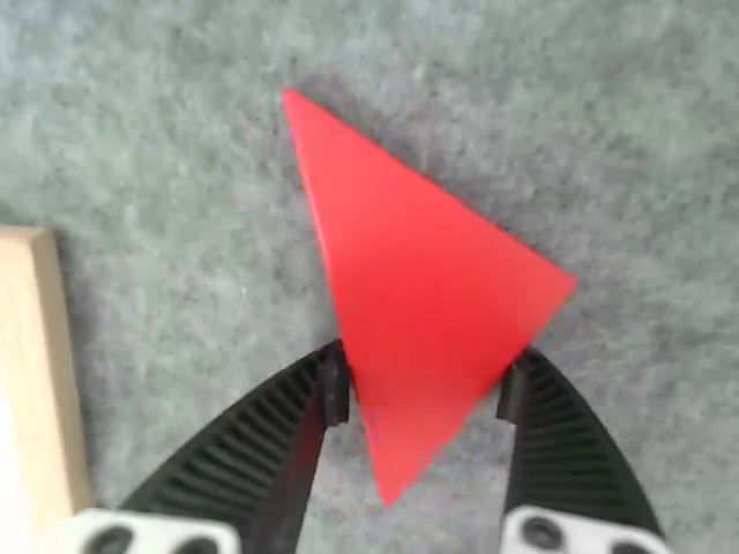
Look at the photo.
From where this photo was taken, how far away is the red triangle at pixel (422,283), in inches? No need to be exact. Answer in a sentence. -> The distance between the lens and the red triangle at pixel (422,283) is 4 in.
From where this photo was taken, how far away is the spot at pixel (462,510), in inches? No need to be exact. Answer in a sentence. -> The distance between the lens and the spot at pixel (462,510) is 5 in.
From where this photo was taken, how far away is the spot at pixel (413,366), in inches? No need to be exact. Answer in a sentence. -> The distance between the lens and the spot at pixel (413,366) is 4 in.
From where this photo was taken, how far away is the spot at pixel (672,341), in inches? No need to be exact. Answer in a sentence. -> The distance between the lens and the spot at pixel (672,341) is 5 in.
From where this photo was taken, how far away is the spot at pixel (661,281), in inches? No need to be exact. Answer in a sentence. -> The distance between the lens and the spot at pixel (661,281) is 4 in.
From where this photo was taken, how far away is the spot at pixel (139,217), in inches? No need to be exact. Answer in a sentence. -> The distance between the lens and the spot at pixel (139,217) is 4 in.
